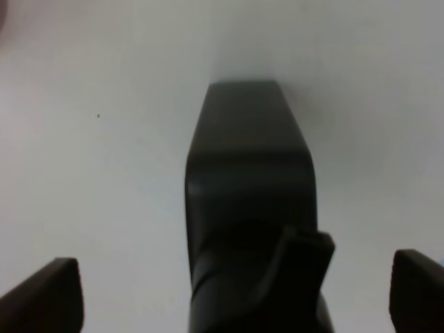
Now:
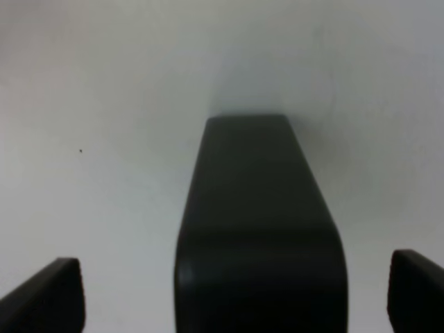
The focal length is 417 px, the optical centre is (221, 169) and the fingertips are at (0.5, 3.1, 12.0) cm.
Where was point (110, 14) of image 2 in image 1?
out of view
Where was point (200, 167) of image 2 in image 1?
[201, 115]
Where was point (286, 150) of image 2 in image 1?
[273, 102]
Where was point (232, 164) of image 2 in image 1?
[228, 112]
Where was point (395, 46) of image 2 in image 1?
[370, 17]
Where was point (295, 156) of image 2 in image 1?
[280, 106]
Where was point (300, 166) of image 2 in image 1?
[283, 112]
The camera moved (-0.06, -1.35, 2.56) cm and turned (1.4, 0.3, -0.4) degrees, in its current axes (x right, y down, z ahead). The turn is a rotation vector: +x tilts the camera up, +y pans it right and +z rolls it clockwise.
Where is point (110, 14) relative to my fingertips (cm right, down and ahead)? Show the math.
Match in image 1: out of view, so can't triangulate
Depth by eye: about 15.4 cm
Right of the camera = (x - centre x) * depth / focal length = (110 - 221) * 15.4 / 417 = -4.1 cm
Down from the camera = (y - centre y) * depth / focal length = (14 - 169) * 15.4 / 417 = -5.7 cm
Offset = (right, down, depth) - fingertips = (-4.1, -5.7, 15.4) - (0.5, 3.1, 12.0) = (-4.6, -8.8, 3.4) cm
Between the fingers? no
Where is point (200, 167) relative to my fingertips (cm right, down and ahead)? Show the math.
Match in image 1: (201, 115)
Lens distortion: small
With the camera's turn undone = (201, 115) rotated by (-1.4, -0.3, 0.4) degrees = (199, 125)
Shift in y = 125 - 167 = -42 px
Pixels from centre = 125 - 169 = -44 px
Depth = (focal length * move down - pixels from centre * move ahead) / shift = (417 * (-1.35) - (-44) * 2.56) / (-42) = (-562.95 - (-112.64)) / (-42) = -450.31 / (-42) = 10.7 cm
Right of the camera = (x - centre x) * depth / focal length = (200 - 221) * 10.7 / 417 = -0.5 cm
Down from the camera = (y - centre y) * depth / focal length = (167 - 169) * 10.7 / 417 = -0.1 cm
Offset = (right, down, depth) - fingertips = (-0.5, -0.1, 10.7) - (0.5, 3.1, 12.0) = (-1.0, -3.2, -1.3) cm
Between the fingers? no
